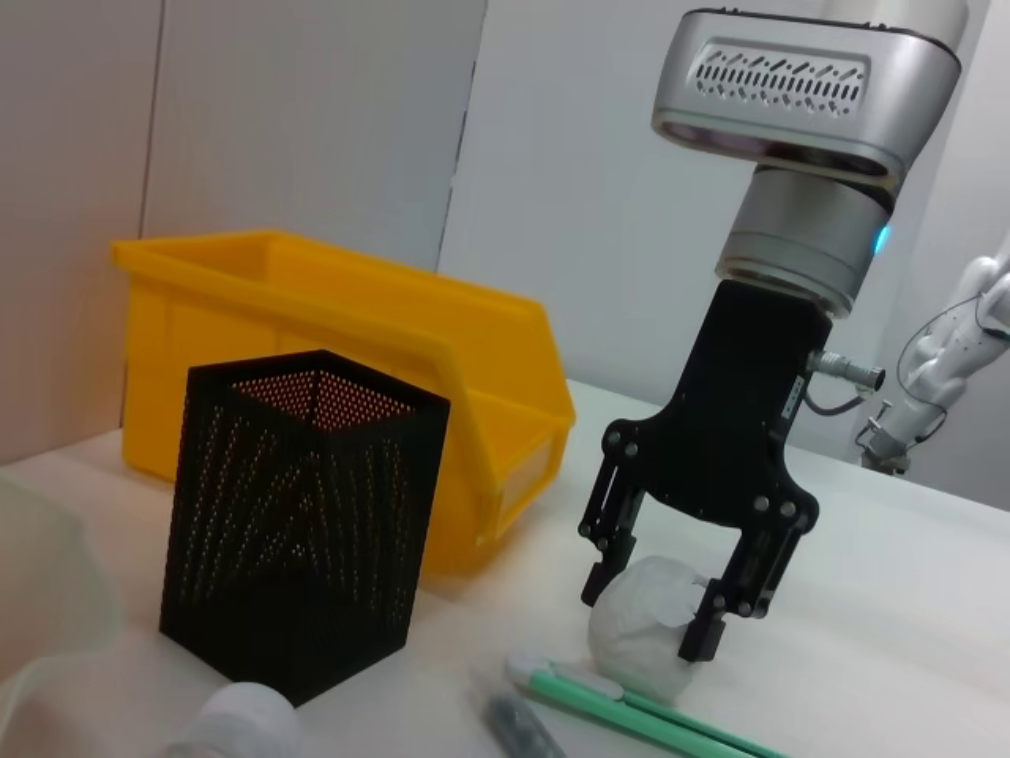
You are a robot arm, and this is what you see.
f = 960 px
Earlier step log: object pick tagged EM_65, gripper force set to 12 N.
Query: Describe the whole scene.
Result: A silver robot arm with a black two-fingered gripper reaches down to a round, crumpled white object on a white table. A black mesh holder stands in front of a yellow plastic bin on the left, and a green-handled item lies in the foreground. Light grey panels form the backdrop, and part of another robot arm is visible at the far right.
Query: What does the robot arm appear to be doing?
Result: It appears to be grasping or releasing a crumpled white object on the table.
Query: Tell me the distance from the viewpoint to the ball located at (647, 627). A rough figure will do.
Result: Estimated at 383 millimeters.
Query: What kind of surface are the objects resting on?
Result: They are resting on a plain white tabletop.
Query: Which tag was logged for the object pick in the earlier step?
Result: EM_65
